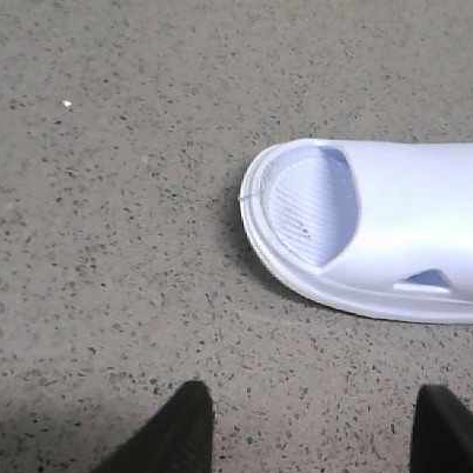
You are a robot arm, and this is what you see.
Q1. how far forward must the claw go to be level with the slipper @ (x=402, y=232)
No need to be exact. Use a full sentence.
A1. To be level with the slipper @ (x=402, y=232), the gripper must still advance 15 cm.

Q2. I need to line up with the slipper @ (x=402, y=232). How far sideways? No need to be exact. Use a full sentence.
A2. The left/right displacement of the slipper @ (x=402, y=232) relative to the tool tip is 4 cm right.

